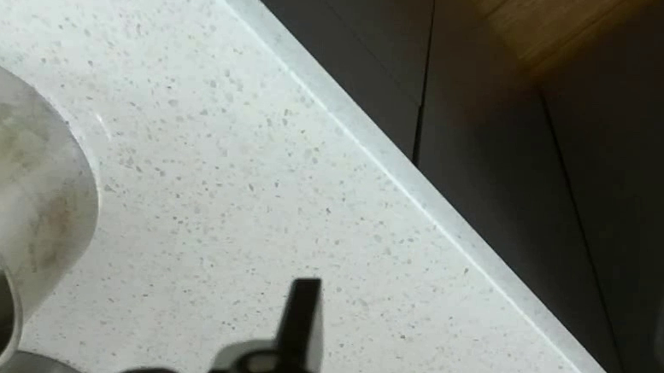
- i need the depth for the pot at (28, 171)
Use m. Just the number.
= 0.322
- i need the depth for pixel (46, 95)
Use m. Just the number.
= 0.365
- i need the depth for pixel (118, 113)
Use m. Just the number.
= 0.363
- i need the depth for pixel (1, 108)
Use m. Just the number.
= 0.325
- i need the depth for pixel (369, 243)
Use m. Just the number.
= 0.377
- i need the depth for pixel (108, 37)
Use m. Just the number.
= 0.341
